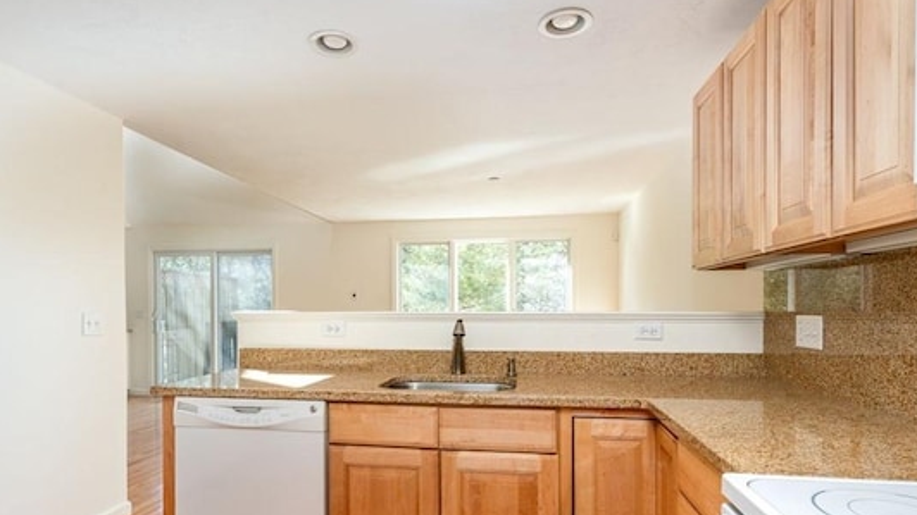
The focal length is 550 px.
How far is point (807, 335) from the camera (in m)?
1.889
